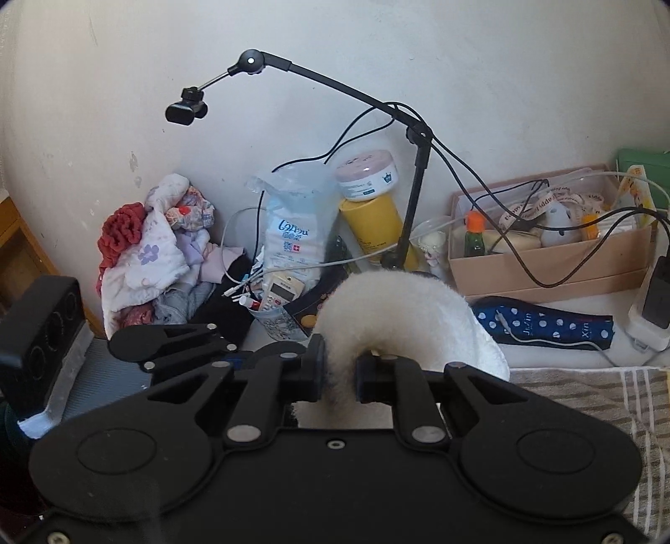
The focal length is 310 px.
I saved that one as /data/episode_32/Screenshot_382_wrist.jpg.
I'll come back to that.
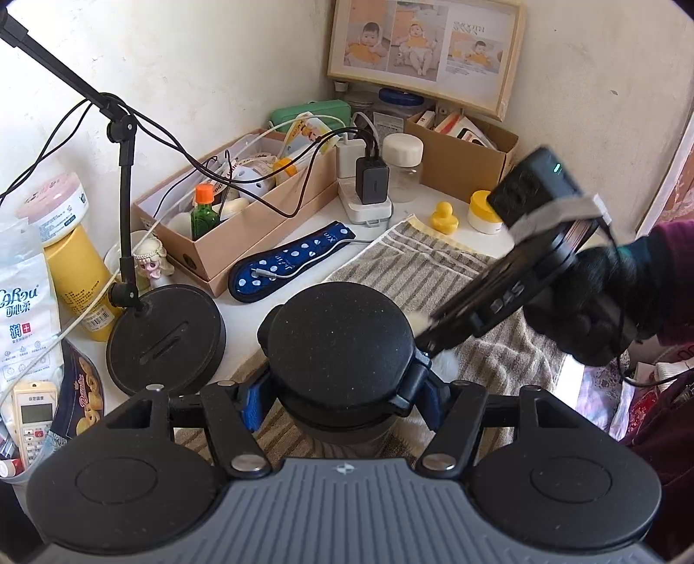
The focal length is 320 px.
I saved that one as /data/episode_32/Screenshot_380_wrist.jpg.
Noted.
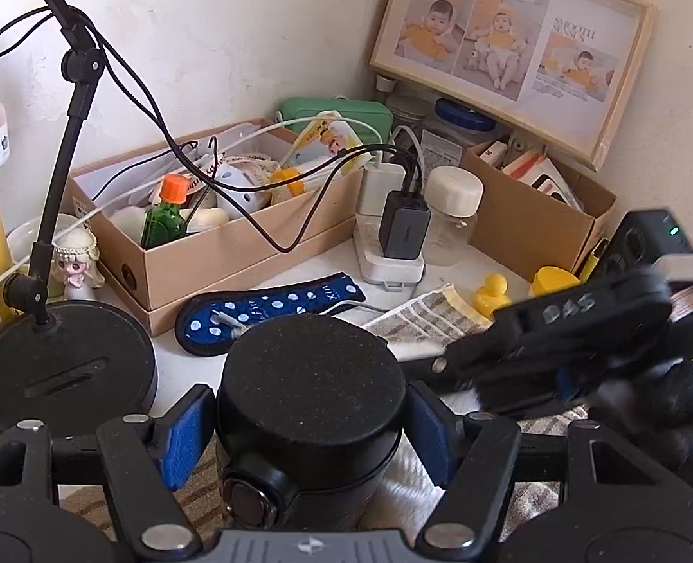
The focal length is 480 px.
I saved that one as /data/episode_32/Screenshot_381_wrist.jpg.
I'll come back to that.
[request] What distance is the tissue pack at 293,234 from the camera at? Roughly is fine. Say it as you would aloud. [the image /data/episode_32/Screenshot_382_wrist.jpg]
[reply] Forty-two centimetres
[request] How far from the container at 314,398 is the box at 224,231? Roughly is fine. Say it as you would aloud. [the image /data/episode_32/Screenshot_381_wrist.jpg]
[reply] Thirty centimetres
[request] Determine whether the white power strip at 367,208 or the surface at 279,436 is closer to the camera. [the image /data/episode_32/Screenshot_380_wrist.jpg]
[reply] The surface at 279,436
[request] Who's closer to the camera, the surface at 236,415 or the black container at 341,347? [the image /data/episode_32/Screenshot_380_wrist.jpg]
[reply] The surface at 236,415
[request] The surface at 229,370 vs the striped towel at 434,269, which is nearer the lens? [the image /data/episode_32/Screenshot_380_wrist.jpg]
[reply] The surface at 229,370
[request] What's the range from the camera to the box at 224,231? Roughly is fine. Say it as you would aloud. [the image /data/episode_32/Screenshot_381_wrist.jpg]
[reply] Forty centimetres
